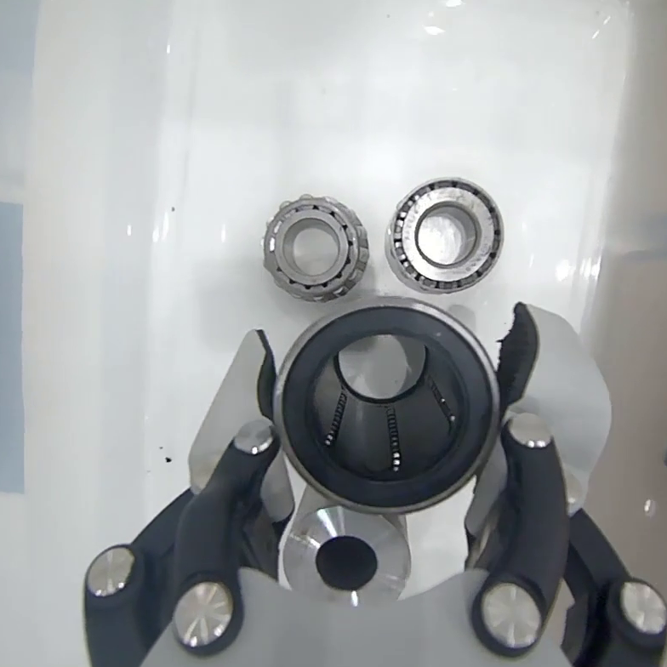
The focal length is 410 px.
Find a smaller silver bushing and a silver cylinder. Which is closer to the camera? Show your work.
Smaller silver bushing: at (313, 243), depth: about 14.8 cm
Silver cylinder: at (340, 555), depth: about 11.8 cm
Comparison: 11.8 < 14.8
Closer: silver cylinder
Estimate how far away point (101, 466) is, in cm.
16.9
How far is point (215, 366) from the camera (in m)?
0.161
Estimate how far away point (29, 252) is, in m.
0.156
